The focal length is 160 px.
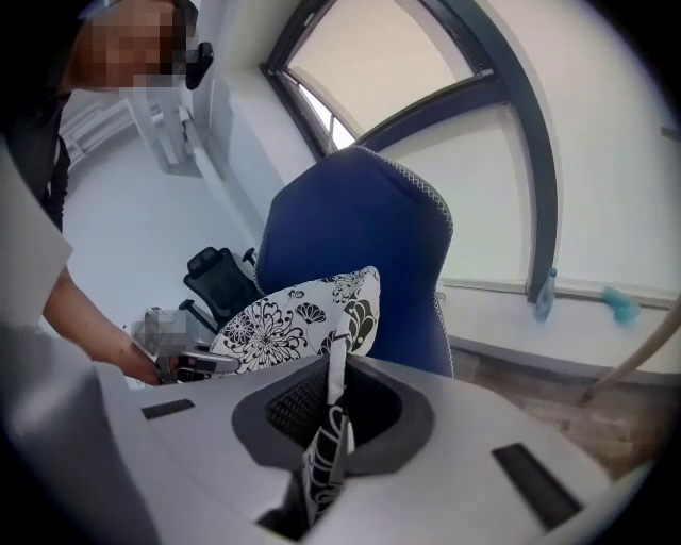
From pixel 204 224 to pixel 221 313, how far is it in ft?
2.772

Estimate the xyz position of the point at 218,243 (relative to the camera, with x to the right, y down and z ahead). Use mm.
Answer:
(-1169, -276, 1298)

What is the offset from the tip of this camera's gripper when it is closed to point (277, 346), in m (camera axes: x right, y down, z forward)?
(-0.106, 0.078, 0.151)

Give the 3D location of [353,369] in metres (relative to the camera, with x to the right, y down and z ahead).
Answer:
(0.007, 0.057, 0.085)

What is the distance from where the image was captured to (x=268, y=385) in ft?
0.204

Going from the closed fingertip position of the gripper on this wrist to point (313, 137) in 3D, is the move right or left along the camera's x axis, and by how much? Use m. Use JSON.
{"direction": "left", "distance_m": 0.143}

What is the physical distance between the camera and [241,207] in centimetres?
107.6

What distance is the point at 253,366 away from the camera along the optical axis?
24.3cm

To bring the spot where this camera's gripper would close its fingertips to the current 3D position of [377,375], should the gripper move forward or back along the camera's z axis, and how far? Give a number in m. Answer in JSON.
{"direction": "back", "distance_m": 0.033}

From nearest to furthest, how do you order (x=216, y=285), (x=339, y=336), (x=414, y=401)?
(x=414, y=401) < (x=339, y=336) < (x=216, y=285)

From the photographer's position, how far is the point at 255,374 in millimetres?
72

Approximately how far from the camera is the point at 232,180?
1011 millimetres

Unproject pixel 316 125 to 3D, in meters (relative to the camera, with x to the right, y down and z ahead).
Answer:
(-0.135, -0.792, 0.680)

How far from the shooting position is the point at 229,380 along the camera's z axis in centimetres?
6.1

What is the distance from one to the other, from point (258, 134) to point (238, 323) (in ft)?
2.706

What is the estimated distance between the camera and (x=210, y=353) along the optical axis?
228 millimetres

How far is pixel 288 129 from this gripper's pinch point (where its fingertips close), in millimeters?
993

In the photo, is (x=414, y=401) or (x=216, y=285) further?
(x=216, y=285)

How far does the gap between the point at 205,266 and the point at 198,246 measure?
0.238 metres

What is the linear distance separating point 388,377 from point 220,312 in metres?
1.554

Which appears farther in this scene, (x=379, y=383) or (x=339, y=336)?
(x=339, y=336)

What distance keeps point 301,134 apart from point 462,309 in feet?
3.887

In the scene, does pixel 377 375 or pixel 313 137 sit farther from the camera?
pixel 313 137

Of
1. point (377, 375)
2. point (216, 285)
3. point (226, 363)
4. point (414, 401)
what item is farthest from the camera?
point (216, 285)

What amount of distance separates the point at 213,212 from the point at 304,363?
5.793 feet

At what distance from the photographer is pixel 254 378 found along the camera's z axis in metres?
0.067

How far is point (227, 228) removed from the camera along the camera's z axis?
1.325 m
